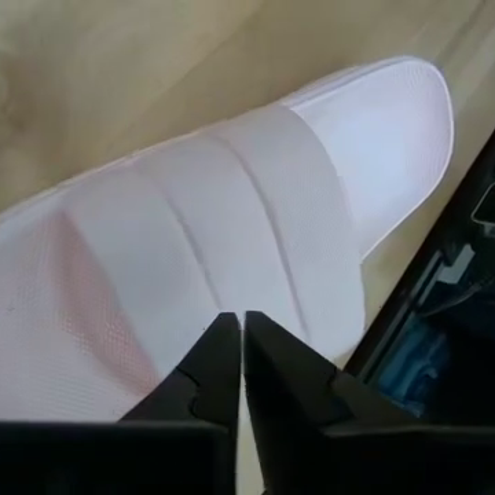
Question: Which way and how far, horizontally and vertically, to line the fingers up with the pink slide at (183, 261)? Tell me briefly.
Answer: That's 1.1 cm left and 1.5 cm up.

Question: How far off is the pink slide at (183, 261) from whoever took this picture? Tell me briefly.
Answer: Depth: 11.2 cm.

